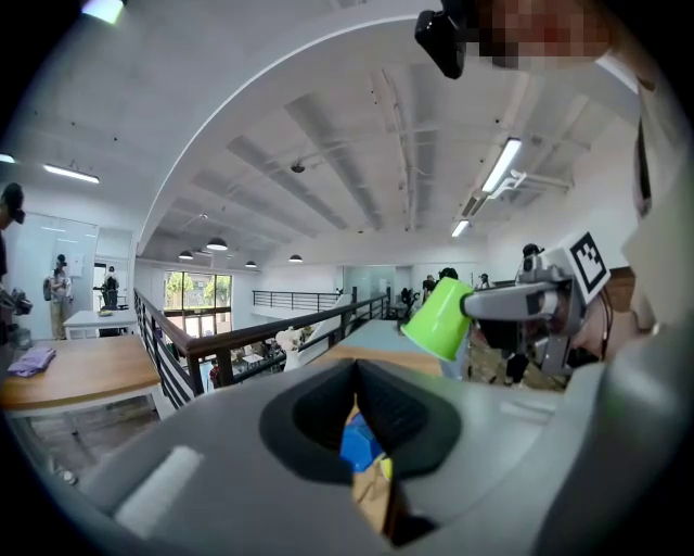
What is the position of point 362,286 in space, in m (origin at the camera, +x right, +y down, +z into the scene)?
(0.458, 0.385, 6.430)

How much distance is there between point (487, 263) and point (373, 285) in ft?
14.13

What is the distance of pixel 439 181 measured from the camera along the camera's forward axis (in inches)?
120.00

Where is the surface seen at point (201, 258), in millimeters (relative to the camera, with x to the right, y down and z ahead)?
(-5847, -679, 5060)

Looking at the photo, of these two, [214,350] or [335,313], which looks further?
[335,313]

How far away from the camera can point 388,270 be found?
6.17 m

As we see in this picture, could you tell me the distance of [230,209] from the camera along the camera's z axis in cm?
410.3

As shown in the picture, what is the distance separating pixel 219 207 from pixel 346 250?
4.61m

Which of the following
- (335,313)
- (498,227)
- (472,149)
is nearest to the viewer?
(335,313)

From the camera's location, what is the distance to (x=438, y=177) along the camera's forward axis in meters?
2.91

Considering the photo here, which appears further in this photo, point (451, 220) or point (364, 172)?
point (451, 220)

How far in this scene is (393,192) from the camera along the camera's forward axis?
3.83 metres

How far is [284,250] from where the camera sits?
7155 millimetres

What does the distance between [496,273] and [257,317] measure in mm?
9946

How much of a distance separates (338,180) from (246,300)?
21.839 feet

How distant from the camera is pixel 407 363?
96.6 centimetres

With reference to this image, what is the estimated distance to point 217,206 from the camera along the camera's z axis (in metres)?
3.81

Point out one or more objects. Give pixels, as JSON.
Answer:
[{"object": "blue cup", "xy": [357, 442]}]
